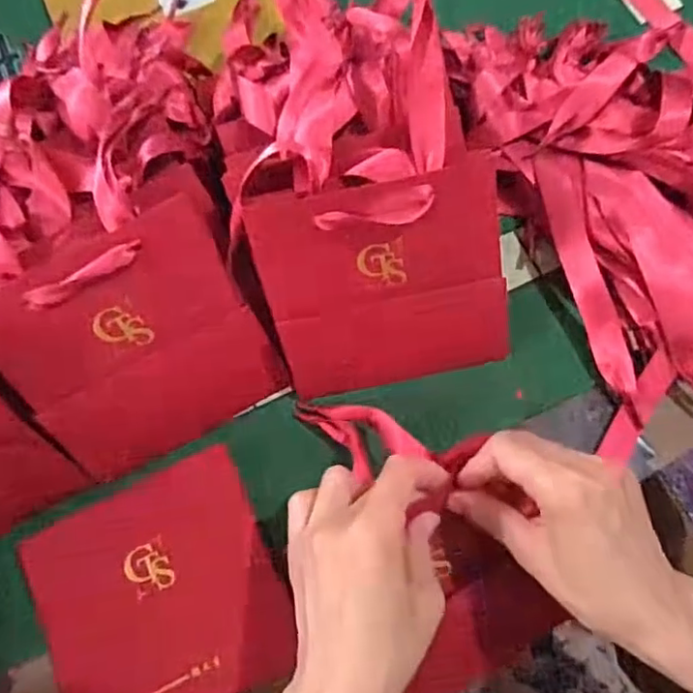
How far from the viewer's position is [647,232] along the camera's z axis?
37.2 cm

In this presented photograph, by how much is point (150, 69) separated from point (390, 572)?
13.87 inches

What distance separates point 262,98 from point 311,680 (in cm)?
31.9

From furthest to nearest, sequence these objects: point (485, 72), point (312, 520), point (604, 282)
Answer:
point (485, 72) → point (604, 282) → point (312, 520)

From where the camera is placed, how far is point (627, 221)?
0.379m

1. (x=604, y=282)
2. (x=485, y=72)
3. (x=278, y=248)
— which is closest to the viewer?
(x=278, y=248)

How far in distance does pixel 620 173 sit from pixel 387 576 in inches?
11.80

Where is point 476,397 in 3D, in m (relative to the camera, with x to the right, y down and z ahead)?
(0.093, 0.036, 0.429)

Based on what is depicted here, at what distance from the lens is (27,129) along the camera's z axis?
1.237ft

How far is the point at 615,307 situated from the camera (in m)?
0.383

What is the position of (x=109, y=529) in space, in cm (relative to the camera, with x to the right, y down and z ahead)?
(-14.5, 11.3, 38.2)

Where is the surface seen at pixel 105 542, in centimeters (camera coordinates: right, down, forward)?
(-14.7, 12.0, 37.9)

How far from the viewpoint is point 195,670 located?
1.176 feet

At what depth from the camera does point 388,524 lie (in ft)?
0.947

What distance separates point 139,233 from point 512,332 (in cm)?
24.9

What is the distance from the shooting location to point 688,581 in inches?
11.77

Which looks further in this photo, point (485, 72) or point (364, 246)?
point (485, 72)

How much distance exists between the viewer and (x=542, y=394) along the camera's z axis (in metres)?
0.411

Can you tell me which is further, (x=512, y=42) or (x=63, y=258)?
(x=512, y=42)

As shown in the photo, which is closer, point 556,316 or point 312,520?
point 312,520

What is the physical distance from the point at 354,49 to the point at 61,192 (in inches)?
7.44

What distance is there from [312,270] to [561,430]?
198 millimetres

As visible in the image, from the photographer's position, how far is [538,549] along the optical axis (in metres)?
0.308
